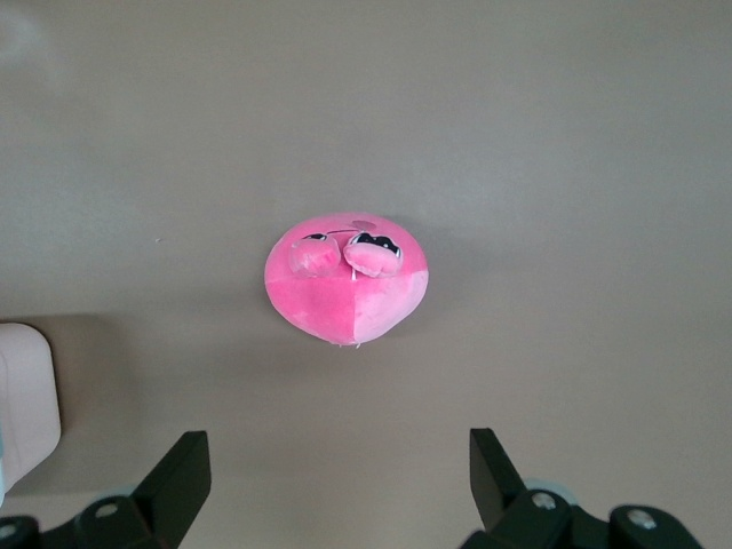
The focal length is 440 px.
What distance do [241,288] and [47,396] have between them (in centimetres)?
29.2

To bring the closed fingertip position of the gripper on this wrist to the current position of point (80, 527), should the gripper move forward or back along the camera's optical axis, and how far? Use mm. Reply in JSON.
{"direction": "back", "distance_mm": 67}

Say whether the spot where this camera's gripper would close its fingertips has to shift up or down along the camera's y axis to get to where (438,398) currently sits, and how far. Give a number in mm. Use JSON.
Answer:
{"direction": "down", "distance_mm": 109}

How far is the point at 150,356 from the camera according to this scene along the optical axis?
1.996 feet

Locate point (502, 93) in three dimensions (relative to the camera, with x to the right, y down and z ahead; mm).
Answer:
(172, -236, 566)

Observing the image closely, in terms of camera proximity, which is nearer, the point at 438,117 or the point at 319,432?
the point at 438,117

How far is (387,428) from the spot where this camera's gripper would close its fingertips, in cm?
47.7

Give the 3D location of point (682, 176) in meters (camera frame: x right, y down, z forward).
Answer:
(0.410, -0.131, 0.574)

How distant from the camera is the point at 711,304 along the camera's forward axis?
59.0 cm

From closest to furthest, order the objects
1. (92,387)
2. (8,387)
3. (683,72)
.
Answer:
(8,387) < (683,72) < (92,387)

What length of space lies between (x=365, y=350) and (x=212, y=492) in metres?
0.302

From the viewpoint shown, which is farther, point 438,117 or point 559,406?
point 559,406

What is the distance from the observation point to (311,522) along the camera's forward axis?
0.630 metres

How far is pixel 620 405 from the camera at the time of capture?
606 mm

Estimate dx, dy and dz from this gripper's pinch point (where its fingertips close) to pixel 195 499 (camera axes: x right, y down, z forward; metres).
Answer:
(-0.046, 0.013, -0.021)

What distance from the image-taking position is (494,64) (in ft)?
1.846

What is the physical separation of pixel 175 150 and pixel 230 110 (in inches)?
3.54

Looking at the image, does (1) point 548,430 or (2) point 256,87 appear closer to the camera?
(2) point 256,87

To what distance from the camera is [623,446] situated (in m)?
0.612

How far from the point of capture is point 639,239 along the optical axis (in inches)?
22.95

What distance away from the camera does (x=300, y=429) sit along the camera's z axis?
61.6cm

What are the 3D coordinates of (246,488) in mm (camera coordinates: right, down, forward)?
(-174, 303, 626)

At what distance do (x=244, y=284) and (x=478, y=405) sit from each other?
0.361 metres

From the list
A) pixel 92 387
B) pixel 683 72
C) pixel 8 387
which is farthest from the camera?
pixel 92 387

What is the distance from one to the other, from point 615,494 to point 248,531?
0.526m

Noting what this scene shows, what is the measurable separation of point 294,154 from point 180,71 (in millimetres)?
183

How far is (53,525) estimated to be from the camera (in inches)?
24.97
